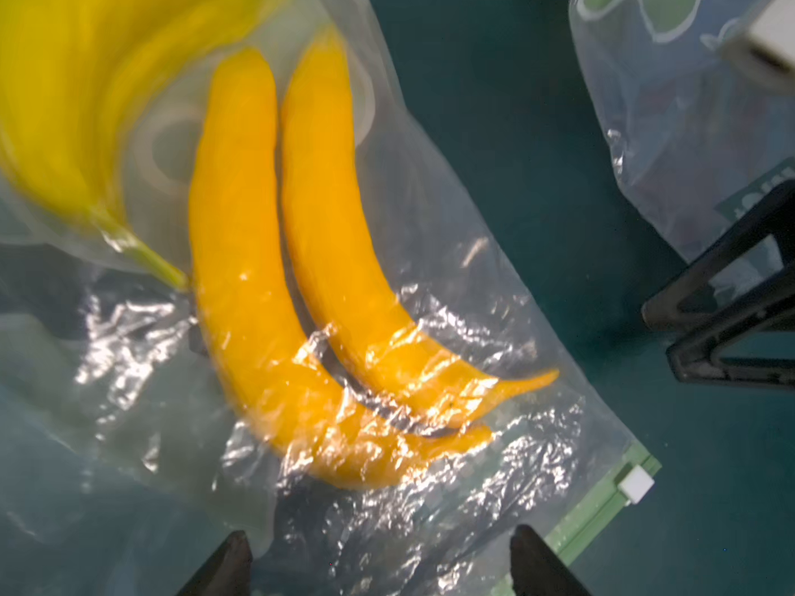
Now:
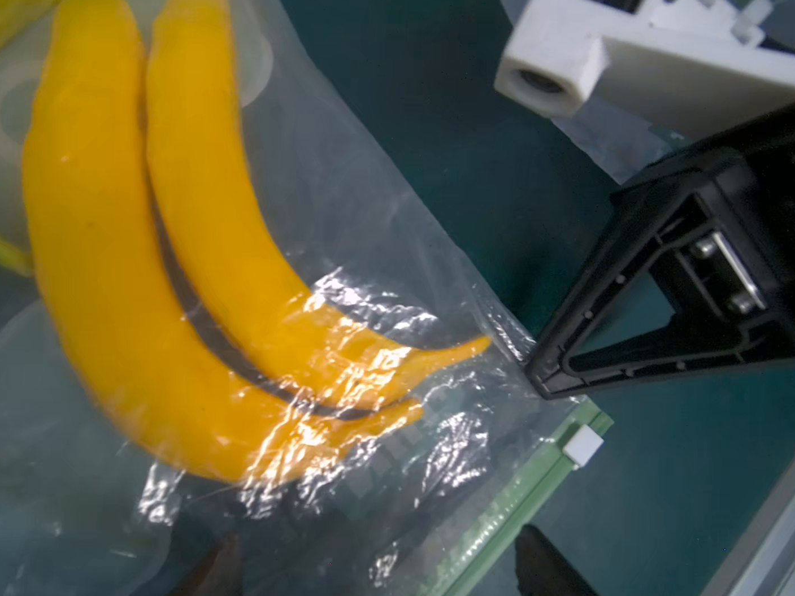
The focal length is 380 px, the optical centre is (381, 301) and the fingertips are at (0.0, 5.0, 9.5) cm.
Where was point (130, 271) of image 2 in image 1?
[273, 296]
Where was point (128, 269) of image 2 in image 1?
[272, 294]
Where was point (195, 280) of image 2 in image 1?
[322, 308]
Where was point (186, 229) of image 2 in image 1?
[317, 264]
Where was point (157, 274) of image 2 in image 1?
[286, 300]
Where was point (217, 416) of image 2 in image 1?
[332, 425]
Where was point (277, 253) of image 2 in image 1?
[389, 290]
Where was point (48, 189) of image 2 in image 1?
[209, 225]
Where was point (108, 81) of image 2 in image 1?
[262, 131]
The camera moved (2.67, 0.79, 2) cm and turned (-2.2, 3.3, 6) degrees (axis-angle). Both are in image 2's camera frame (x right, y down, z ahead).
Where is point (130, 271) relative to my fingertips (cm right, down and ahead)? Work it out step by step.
Same point in image 1: (273, 296)
Lens distortion: small
With the camera's turn undone = (273, 296) rotated by (2.2, -3.3, -6) degrees = (248, 294)
Disparity in x = 248 − 130 = 118 px
Pixels from centre = 248 − 381 = -133 px
Depth = (focal length × move right − pixels from centre × move ahead) ÷ disparity = (380 × 2.67 − (-133) × 2) ÷ 118 = (1014.6 − (-266)) ÷ 118 = 1280.6 ÷ 118 = 10.9 cm
Right of the camera = (x − centre x) × depth ÷ focal length = (130 − 381) × 10.9 ÷ 380 = -7.2 cm
Down from the camera = (y − centre y) × depth ÷ focal length = (271 − 301) × 10.9 ÷ 380 = -0.9 cm
From the fingertips = (right, down, depth) − fingertips = (-7.2, -0.9, 10.9) − (0.0, 5.0, 9.5) = (-7.2, -5.9, 1.4) cm
Would closing now pinch that exact spot? no
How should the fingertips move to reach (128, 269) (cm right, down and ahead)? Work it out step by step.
Same point in image 1: (272, 294)
Lens distortion: small
With the camera's turn undone = (272, 294) rotated by (2.2, -3.3, -6) degrees = (247, 292)
Disparity in x = 247 − 128 = 119 px
Pixels from centre = 247 − 381 = -134 px
Depth = (focal length × move right − pixels from centre × move ahead) ÷ disparity = (380 × 2.67 − (-134) × 2) ÷ 119 = (1014.6 − (-268)) ÷ 119 = 1282.6 ÷ 119 = 10.8 cm
Right of the camera = (x − centre x) × depth ÷ focal length = (128 − 381) × 10.8 ÷ 380 = -7.2 cm
Down from the camera = (y − centre y) × depth ÷ focal length = (269 − 301) × 10.8 ÷ 380 = -0.9 cm
From the fingertips = (right, down, depth) − fingertips = (-7.2, -0.9, 10.8) − (0.0, 5.0, 9.5) = (-7.2, -5.9, 1.3) cm
Would closing now pinch that exact spot? no
